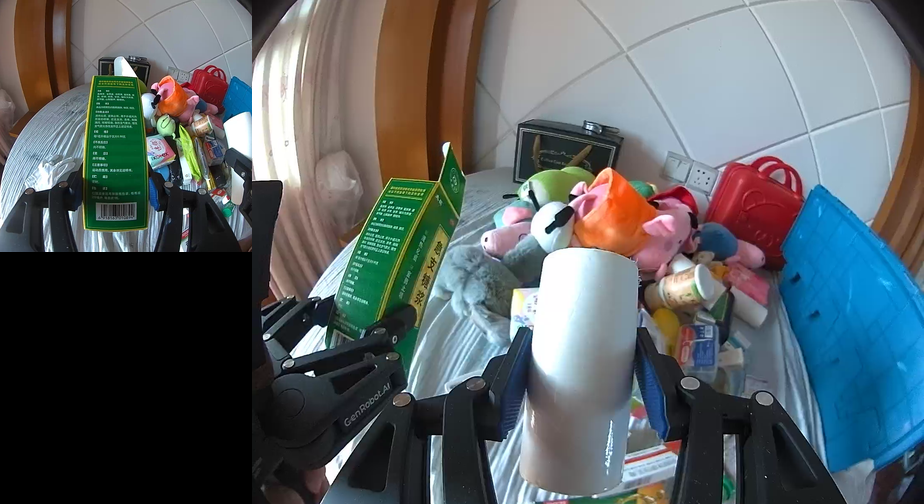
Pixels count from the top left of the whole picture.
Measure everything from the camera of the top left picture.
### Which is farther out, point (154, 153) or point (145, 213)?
Point (154, 153)

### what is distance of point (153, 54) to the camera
0.610 m

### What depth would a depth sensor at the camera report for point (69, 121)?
0.412 m

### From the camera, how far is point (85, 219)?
0.066 m

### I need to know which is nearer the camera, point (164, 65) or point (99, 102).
Point (99, 102)

